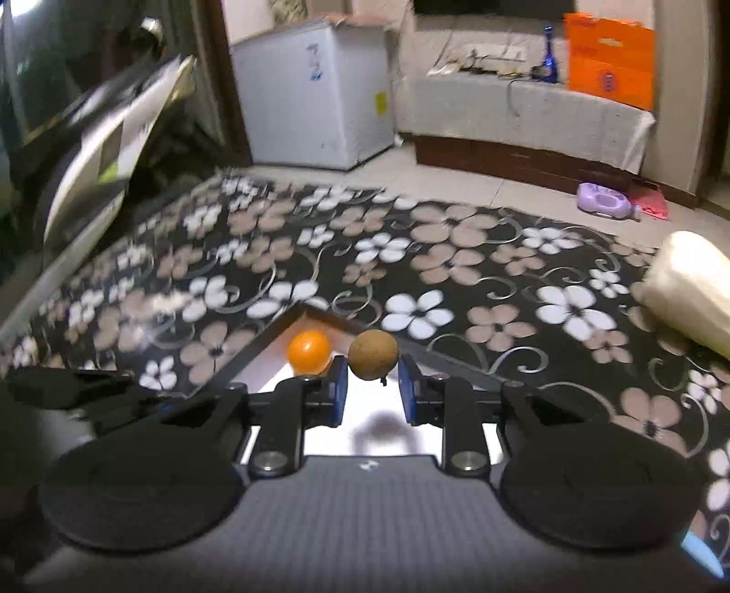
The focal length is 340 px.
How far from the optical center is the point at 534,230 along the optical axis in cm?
36.8

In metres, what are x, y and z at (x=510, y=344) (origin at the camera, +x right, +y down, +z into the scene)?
(0.109, 0.050, 0.246)

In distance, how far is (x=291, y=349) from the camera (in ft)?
0.751

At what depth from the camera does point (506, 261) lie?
328mm

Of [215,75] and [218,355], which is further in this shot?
[215,75]

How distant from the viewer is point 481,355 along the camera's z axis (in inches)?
9.55

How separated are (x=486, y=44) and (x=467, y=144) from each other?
2.208ft

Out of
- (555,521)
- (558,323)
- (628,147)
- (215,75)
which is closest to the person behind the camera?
(555,521)

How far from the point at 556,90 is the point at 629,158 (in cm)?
44.8

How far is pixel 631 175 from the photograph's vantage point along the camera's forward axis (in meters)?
1.155

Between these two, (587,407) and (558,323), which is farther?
(558,323)

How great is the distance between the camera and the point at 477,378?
18.7 cm

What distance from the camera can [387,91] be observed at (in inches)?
73.69

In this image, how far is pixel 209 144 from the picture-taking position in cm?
117.1

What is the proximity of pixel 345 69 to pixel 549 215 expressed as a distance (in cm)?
121.7

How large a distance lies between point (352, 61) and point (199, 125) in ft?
2.977

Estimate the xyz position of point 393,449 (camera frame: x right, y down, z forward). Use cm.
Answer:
(1.4, 10.3, 19.0)

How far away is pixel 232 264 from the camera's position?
379 mm

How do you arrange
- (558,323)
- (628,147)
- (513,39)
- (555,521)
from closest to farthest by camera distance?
(555,521)
(558,323)
(628,147)
(513,39)

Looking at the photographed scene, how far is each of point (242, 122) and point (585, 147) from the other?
6.578 feet

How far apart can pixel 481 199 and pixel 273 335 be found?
1375 mm

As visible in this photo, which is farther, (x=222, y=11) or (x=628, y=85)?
(x=222, y=11)

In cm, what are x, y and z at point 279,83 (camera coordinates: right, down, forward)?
(-51.3, -111.1, 163.4)
